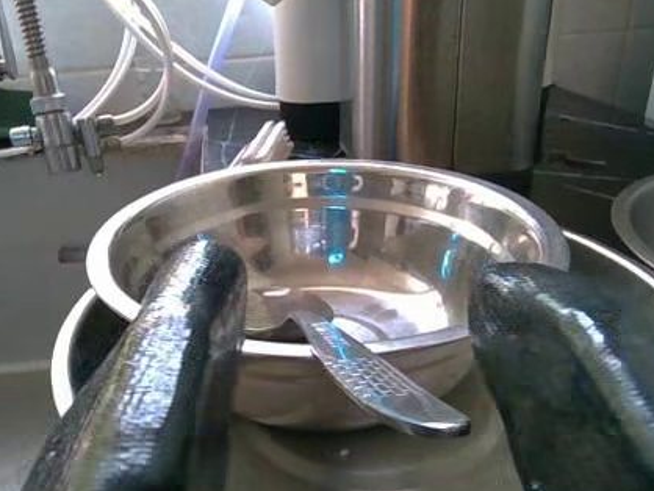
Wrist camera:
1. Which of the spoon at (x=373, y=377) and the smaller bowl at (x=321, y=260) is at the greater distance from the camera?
I think the smaller bowl.
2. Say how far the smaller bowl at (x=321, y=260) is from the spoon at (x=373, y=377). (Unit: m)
The distance is about 0.103 metres.
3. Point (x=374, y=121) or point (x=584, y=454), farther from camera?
Point (x=374, y=121), it's more distant.
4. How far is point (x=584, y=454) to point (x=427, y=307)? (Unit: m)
Around 0.150 metres, point to point.
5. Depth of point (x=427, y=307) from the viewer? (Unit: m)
0.218 metres from the camera.
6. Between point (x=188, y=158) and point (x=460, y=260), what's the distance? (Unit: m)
Roughly 0.354 metres in a straight line.
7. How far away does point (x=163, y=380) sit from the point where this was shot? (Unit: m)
The camera is 0.062 metres from point (x=163, y=380).
